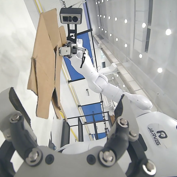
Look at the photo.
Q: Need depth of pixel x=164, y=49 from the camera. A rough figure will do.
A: approx. 366 centimetres
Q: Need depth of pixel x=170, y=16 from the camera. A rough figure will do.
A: approx. 304 centimetres
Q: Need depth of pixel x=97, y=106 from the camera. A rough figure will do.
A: approx. 394 centimetres
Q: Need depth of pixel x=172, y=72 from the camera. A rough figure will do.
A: approx. 360 centimetres
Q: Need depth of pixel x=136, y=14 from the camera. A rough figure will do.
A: approx. 429 centimetres
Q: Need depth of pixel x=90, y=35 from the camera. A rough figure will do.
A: approx. 275 centimetres
